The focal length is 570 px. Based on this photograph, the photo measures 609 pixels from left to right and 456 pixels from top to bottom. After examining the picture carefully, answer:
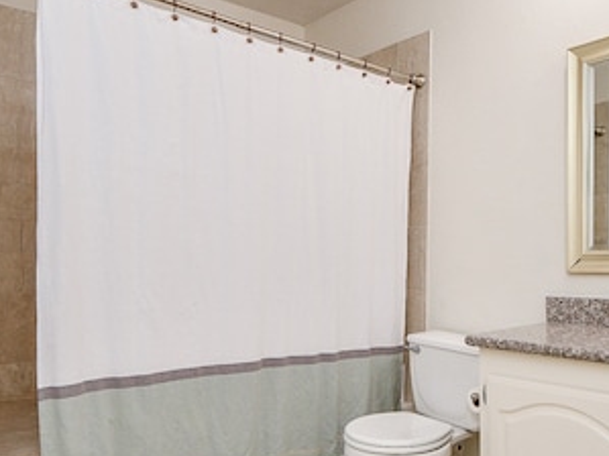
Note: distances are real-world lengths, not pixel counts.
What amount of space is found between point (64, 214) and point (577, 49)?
1.83 metres

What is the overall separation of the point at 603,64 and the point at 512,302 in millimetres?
938

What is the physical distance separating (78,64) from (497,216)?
63.9 inches

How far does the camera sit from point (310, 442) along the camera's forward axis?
2.28 m

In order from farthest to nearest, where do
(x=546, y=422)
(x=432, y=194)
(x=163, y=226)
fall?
(x=432, y=194) → (x=163, y=226) → (x=546, y=422)

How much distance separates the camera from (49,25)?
1.82 metres

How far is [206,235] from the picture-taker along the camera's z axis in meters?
2.05

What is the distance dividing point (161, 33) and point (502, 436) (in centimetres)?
172

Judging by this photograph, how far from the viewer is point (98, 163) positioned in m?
1.86

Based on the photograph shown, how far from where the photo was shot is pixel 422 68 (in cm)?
268

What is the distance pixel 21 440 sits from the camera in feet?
6.37

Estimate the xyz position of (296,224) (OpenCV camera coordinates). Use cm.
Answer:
(-2, -1, 228)

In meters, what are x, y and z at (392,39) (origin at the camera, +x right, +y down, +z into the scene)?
(0.44, -0.92, 2.86)

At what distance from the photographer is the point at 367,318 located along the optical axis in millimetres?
2489

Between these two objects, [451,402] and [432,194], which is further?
[432,194]

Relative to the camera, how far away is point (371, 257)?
2.51 metres

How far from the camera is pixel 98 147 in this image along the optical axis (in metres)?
1.86

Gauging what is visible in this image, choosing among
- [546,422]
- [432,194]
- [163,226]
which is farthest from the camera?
[432,194]

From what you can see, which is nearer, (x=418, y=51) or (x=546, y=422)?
(x=546, y=422)

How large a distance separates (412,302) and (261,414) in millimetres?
916

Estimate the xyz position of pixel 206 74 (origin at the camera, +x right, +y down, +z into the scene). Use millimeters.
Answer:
(-336, -535, 2092)

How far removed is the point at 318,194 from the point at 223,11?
1402mm

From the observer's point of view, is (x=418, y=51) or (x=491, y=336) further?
(x=418, y=51)
